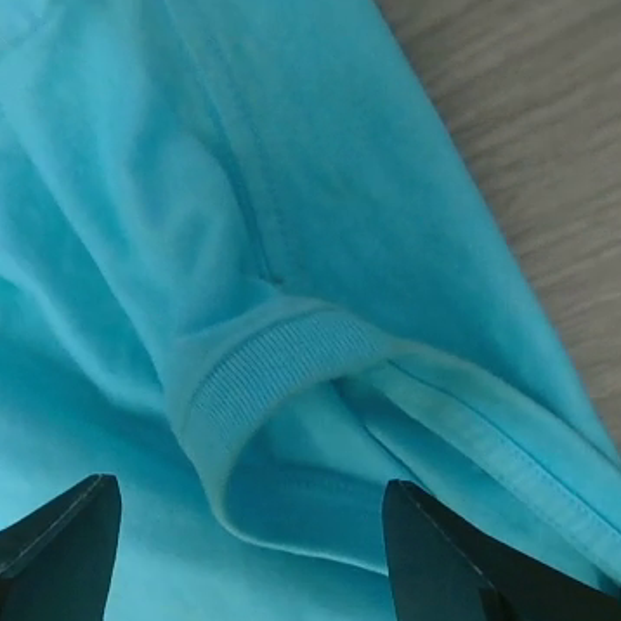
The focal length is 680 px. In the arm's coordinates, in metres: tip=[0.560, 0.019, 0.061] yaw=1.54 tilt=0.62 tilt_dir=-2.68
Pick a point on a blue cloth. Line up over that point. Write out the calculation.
Blue cloth: at (35, 241)
Going straight down, the gripper lands at: (280, 449)
Offset right in the image ≈ -0.065 m
Offset up in the image ≈ 0.049 m
Image right, in the arm's axes = (cos(yaw), sin(yaw)) = (cos(1.54), sin(1.54)) = (0.031, 1.000)
Image up, in the arm's axes = (-sin(yaw), cos(yaw)) = (-1.000, 0.031)
Move = offset right · image right + offset up · image up = -0.065 · (0.031, 1.000) + 0.049 · (-1.000, 0.031) = (-0.051, -0.063) m
New position = tip + move = (0.560, 0.019) + (-0.051, -0.063) = (0.509, -0.044) m
Distance to move = √((-0.051)² + (-0.063)²) = 0.081 m
Already lined up (within 0.02 m)? 0.081 ≥ 0.02, so no
